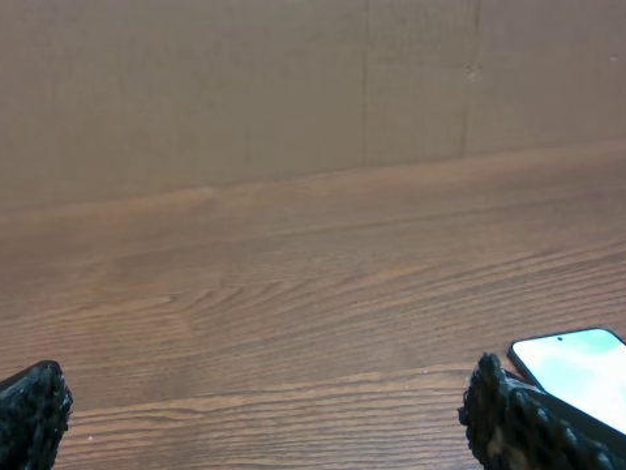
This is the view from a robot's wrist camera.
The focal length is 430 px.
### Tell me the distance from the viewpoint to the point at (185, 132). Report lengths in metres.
About 0.556 metres.

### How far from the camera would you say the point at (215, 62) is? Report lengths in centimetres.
It's about 52.1 centimetres away.

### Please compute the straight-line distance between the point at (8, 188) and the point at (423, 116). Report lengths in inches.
I'd say 23.1 inches.

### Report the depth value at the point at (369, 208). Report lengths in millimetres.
The camera is 521 millimetres from the point at (369, 208).

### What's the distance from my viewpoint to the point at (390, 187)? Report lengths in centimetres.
I'd say 56.7 centimetres.

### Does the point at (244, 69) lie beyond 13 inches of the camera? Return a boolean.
true

